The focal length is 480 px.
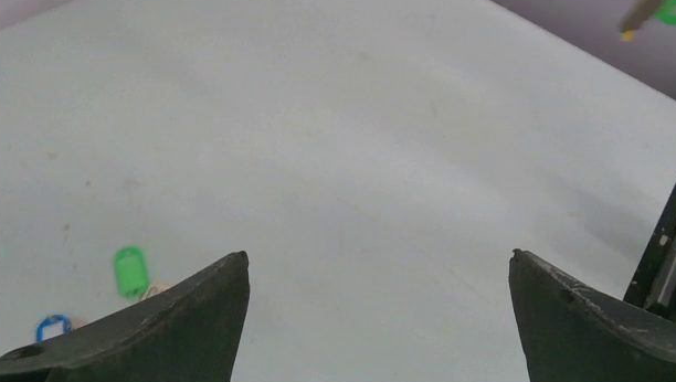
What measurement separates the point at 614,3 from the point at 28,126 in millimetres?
735

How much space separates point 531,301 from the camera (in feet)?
0.407

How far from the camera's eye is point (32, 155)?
47.6cm

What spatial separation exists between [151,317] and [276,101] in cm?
46.6

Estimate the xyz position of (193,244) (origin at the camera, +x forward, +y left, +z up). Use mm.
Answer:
(430, 125, -47)

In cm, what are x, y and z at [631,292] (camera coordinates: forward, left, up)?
(42.9, -28.3, -9.8)

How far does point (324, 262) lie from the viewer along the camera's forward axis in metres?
0.428

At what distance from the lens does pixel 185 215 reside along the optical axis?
0.447 meters

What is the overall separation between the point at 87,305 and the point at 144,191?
114 mm

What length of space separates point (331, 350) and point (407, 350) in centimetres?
6.2

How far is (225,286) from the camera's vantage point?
128 mm

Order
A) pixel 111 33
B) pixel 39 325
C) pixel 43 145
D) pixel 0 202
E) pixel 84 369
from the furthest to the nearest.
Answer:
pixel 111 33 > pixel 43 145 > pixel 0 202 > pixel 39 325 > pixel 84 369

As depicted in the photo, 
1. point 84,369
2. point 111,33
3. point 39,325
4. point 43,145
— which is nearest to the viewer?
point 84,369

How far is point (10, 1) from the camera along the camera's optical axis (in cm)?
57.3

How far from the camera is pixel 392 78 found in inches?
22.93

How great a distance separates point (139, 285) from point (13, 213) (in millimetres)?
136

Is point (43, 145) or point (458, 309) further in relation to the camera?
point (43, 145)

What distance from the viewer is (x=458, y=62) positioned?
24.14 inches

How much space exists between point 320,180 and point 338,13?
0.285m

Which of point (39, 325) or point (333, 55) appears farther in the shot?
point (333, 55)

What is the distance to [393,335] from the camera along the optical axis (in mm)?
391

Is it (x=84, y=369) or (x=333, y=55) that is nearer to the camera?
(x=84, y=369)

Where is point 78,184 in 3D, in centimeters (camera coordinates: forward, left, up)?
(45.9, 23.6, 0.5)
